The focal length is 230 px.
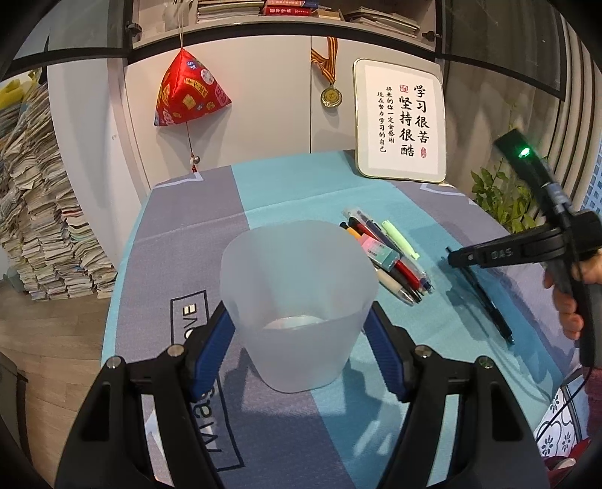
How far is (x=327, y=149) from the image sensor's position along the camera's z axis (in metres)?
0.692

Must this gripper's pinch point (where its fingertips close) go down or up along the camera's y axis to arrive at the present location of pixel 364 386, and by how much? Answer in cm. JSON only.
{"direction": "down", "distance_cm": 6.9}

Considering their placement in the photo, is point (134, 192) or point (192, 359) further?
point (134, 192)

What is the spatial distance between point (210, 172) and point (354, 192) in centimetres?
27.7

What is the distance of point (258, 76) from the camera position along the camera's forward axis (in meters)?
0.483

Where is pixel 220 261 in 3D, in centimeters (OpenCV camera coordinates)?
(-8.9, 1.8, 23.7)

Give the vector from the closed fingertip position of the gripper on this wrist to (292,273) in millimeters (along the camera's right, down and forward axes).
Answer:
(-7, -17, 12)

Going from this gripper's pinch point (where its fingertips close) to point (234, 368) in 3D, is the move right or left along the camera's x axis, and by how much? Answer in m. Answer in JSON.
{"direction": "left", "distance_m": 0.052}

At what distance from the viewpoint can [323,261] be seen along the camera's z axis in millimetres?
136

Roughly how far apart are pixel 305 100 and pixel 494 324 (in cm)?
66.6

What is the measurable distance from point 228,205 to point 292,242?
0.729ft

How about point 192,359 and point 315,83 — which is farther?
point 315,83

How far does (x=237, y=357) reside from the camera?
6.29 inches

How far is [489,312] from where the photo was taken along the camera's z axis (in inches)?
7.04

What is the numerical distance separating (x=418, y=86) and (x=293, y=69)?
344 mm

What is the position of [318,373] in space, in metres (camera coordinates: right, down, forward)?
(0.009, 0.073, 0.118)

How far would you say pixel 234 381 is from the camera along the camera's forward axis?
0.474ft

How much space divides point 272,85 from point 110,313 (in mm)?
620

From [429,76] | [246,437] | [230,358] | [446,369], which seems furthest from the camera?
[429,76]

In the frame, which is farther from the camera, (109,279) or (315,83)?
(109,279)

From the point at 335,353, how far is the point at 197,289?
160mm

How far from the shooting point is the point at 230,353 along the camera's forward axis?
0.532 feet

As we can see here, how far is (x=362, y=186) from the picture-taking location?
363 mm

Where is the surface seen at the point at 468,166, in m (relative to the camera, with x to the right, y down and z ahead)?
(0.645, -0.308, 0.695)

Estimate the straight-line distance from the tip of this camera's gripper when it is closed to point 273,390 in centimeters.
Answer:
7.3

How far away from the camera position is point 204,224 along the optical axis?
11.30 inches

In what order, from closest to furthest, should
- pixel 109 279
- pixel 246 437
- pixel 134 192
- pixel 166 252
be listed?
pixel 246 437 < pixel 166 252 < pixel 134 192 < pixel 109 279
